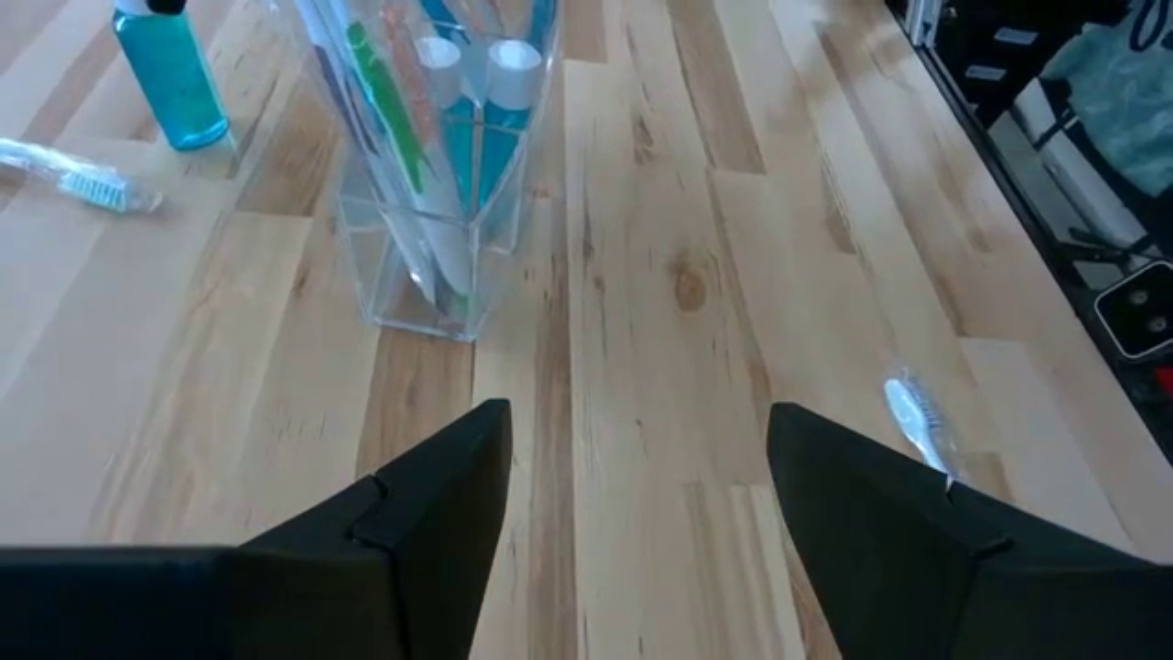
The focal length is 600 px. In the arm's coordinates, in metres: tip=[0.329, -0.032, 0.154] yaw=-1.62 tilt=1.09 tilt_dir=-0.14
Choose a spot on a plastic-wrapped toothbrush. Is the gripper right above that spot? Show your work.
Plastic-wrapped toothbrush: at (92, 182)
Spot straight below the gripper: (553, 644)
Offset right in the picture ~ -0.232 m
Offset up in the picture ~ 0.179 m
Picture right, in the arm's axes = (cos(yaw), sin(yaw)) = (cos(-1.62), sin(-1.62)) = (-0.049, -0.999)
Picture up, in the arm's axes = (-sin(yaw), cos(yaw)) = (0.999, -0.049)
Move = offset right * picture right + offset up * picture up = -0.232 * (-0.049, -0.999) + 0.179 * (0.999, -0.049) = (0.190, 0.223) m
Goal = tip + move = (0.329, -0.032) + (0.190, 0.223) = (0.519, 0.191) m
Distance to move = sqrt(0.190**2 + 0.223**2) = 0.293 m
Lined up (within 0.02 m)? 0.293 >= 0.02, so no
